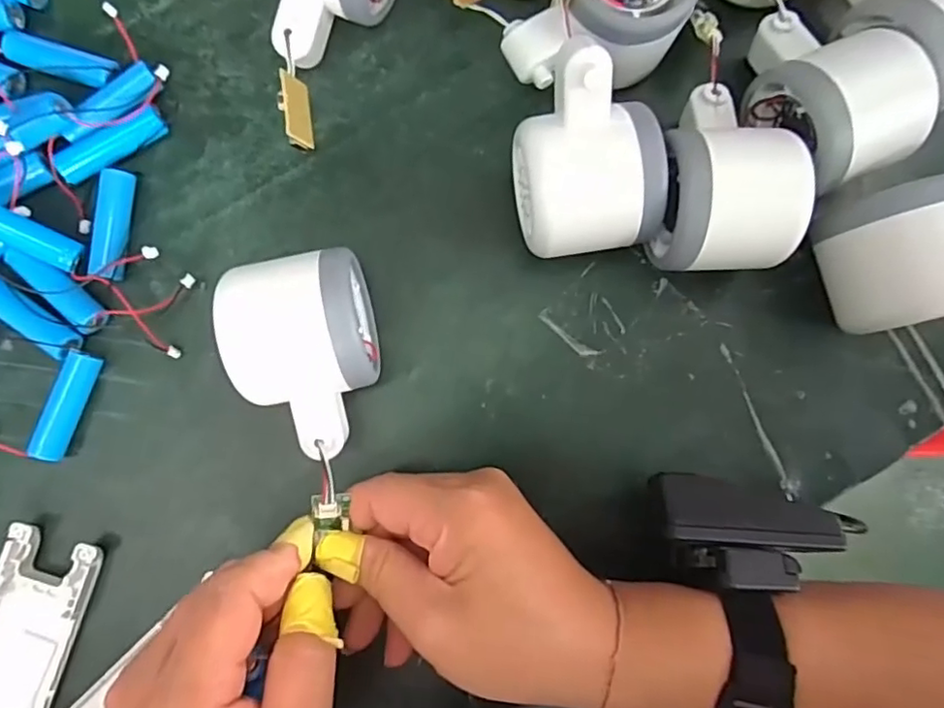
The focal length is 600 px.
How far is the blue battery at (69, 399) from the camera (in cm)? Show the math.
Opposite edges: (87, 353), (41, 461)
Real span: about 5.2 cm
Span in the image = sqrt((87 - 41)^2 + (461 - 353)^2) = 117 px
Distance from the camera = focal length * real span / span in the image = 600 * 5.2 / 117 = 26.7 cm
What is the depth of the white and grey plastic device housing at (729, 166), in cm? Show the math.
Opposite edges: (722, 85), (722, 270)
Real span: about 8.0 cm
Span in the image = 270 - 85 = 185 px
Distance from the camera = focal length * real span / span in the image = 600 * 8.0 / 185 = 25.9 cm
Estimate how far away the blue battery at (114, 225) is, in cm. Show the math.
Opposite edges: (119, 169), (105, 277)
Real span: about 5.0 cm
Span in the image = sqrt((119 - 105)^2 + (277 - 169)^2) = 109 px
Distance from the camera = focal length * real span / span in the image = 600 * 5.0 / 109 = 27.5 cm
